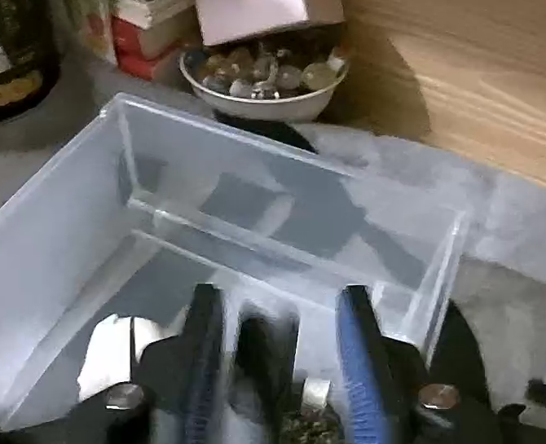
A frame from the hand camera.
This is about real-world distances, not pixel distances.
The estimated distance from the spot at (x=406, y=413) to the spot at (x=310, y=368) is 0.14 m.
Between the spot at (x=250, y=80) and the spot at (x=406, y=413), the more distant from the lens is the spot at (x=250, y=80).
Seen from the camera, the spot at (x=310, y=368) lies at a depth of 0.22 m.
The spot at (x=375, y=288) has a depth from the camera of 0.23 m.
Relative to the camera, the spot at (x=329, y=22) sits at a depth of 0.31 m.
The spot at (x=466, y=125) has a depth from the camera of 0.33 m.
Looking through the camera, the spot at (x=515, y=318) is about 0.23 m away.
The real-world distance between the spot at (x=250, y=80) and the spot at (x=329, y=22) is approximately 0.07 m.
